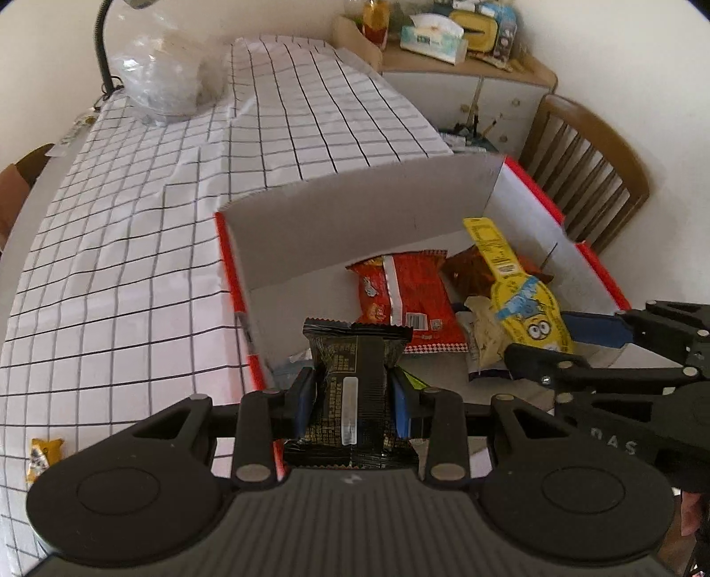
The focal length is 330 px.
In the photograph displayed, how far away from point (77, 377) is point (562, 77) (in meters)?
1.29

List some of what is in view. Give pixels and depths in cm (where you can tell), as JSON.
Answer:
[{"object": "brown crinkled wrapper", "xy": [471, 271], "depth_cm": 27.2}, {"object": "pale crumpled wrapper", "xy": [484, 329], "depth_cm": 26.0}, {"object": "wooden chair", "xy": [590, 178], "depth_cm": 71.6}, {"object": "clear plastic bag", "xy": [169, 76]}, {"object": "black grid", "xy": [133, 249], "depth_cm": 33.9}, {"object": "small yellow packet", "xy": [42, 457]}]

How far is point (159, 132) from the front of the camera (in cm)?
48.9

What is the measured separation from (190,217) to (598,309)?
450mm

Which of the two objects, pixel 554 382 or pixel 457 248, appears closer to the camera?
pixel 554 382

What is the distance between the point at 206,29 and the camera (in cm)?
63.0

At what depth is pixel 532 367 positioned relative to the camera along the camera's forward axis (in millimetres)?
152

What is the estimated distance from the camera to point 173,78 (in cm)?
43.0

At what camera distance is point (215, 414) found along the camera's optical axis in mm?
88

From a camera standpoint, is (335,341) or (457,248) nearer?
(335,341)

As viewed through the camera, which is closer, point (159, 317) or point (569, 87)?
point (159, 317)

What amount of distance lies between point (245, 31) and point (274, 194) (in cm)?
84.0

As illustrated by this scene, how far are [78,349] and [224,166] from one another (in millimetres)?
304

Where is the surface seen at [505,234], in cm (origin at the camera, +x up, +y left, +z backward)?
(6.7, -16.7, -33.3)

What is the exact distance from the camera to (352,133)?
0.48 meters

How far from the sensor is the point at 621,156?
0.58 meters

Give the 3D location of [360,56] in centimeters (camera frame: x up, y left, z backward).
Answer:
(58.6, -2.0, -65.9)

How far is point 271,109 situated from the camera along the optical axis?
1.675ft
